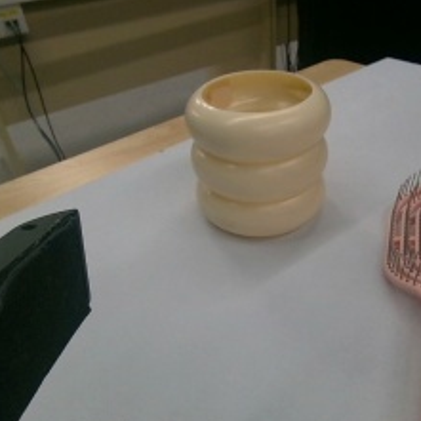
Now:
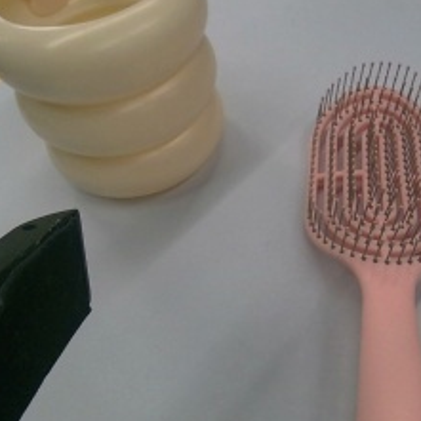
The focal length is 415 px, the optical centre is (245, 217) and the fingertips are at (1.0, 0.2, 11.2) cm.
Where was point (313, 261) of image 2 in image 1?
[389, 295]
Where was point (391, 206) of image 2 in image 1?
out of view
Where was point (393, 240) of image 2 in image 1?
out of view
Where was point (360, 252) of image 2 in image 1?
out of view
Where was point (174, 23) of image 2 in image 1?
[306, 123]
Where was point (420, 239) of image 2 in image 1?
out of view
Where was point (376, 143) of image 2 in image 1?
out of view
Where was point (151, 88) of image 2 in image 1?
[285, 160]
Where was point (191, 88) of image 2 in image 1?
[310, 167]
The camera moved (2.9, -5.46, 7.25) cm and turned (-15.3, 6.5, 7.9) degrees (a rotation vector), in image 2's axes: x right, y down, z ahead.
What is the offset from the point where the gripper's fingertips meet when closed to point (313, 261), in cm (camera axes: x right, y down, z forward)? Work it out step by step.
Same point in image 1: (389, 295)
Lens distortion: small
With the camera's turn undone = (389, 295) rotated by (15.3, -6.5, -7.9) degrees = (338, 166)
Shift in y = 166 - 261 = -95 px
Pixels from centre = 166 - 217 = -51 px
Depth = (focal length * move down - pixels from centre * move ahead) / shift = (415 * (-5.46) - (-51) * 7.25) / (-95) = (-2265.9 - (-369.75)) / (-95) = -1896.15 / (-95) = 20.0 cm
Right of the camera = (x - centre x) * depth / focal length = (313 - 245) * 20.0 / 415 = 3.3 cm
Down from the camera = (y - centre y) * depth / focal length = (261 - 217) * 20.0 / 415 = 2.1 cm
Offset = (right, down, depth) - fingertips = (3.3, 2.1, 20.0) - (1.0, 0.2, 11.2) = (2.3, 1.9, 8.8) cm
Is that point where the fingertips would close? no
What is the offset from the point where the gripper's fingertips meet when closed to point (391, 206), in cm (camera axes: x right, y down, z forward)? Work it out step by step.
Same point in image 1: out of view, so can't triangulate
Estimated depth ~ 19.7 cm
Right of the camera = (x - centre x) * depth / focal length = (391 - 245) * 19.7 / 415 = 6.9 cm
Down from the camera = (y - centre y) * depth / focal length = (206 - 217) * 19.7 / 415 = -0.5 cm
Offset = (right, down, depth) - fingertips = (6.9, -0.5, 19.7) - (1.0, 0.2, 11.2) = (5.9, -0.7, 8.5) cm
Is that point where the fingertips would close? no
